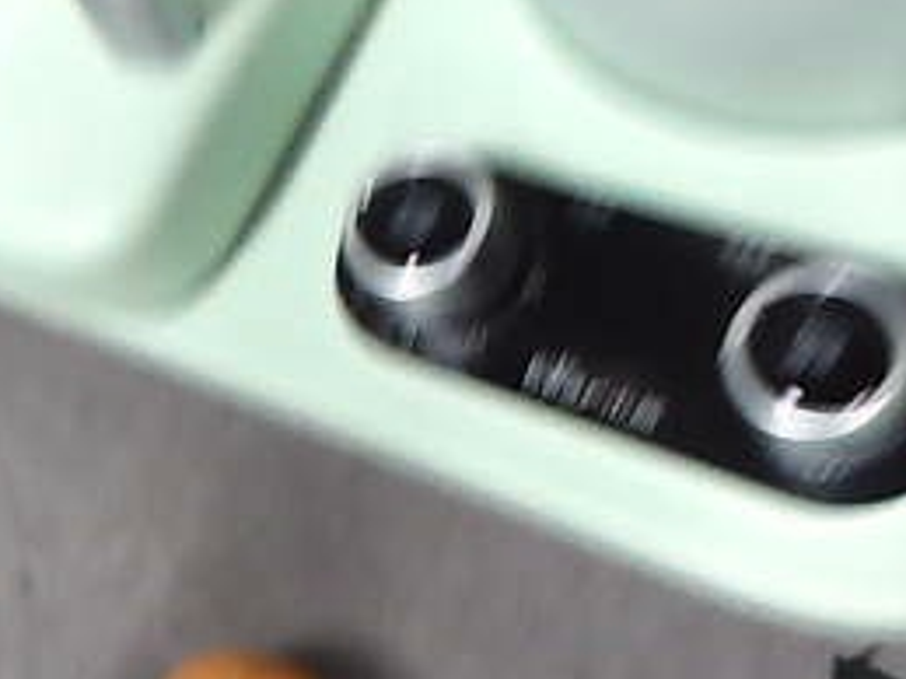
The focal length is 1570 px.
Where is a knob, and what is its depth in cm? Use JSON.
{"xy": [827, 344], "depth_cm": 28.4}
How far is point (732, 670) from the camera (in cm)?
34.0
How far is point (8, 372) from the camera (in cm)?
44.8
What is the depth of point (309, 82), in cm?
36.4
